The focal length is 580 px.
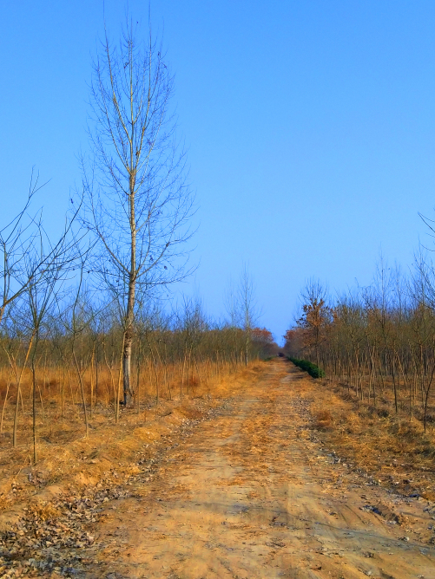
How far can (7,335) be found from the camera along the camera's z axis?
1368 centimetres

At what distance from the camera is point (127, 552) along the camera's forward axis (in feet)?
19.3

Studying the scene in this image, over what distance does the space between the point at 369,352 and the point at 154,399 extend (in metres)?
8.65

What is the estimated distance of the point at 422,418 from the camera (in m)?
15.3

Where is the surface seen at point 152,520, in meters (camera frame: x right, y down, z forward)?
(-0.78, 2.78, 7.05)

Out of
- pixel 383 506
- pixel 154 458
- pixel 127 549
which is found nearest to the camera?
pixel 127 549

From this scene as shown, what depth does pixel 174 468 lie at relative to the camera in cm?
1032

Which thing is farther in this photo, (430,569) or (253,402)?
(253,402)

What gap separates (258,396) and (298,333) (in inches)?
1820

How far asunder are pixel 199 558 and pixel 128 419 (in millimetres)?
10390

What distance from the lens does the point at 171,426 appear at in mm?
15647

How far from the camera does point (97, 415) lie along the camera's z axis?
1673 cm

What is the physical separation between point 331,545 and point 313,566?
64 cm

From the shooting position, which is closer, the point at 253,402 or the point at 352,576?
the point at 352,576

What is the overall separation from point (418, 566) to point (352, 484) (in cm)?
354

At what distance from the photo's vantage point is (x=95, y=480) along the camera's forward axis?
9.24 m

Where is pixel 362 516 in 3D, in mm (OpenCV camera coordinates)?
(1759, 2756, 7043)

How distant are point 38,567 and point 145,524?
1.60 m

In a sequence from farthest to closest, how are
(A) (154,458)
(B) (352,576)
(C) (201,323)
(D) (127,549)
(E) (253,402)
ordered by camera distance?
(C) (201,323), (E) (253,402), (A) (154,458), (D) (127,549), (B) (352,576)

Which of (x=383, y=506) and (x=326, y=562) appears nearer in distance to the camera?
(x=326, y=562)

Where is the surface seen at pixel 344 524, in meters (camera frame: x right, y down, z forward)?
(1.46, 2.71, 6.67)

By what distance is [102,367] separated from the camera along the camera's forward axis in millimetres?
32101

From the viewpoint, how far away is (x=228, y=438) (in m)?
13.8
